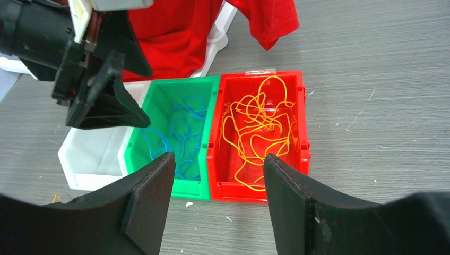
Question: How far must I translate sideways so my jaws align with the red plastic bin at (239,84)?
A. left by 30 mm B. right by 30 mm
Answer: B.

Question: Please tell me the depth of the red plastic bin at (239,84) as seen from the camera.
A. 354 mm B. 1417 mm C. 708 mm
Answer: A.

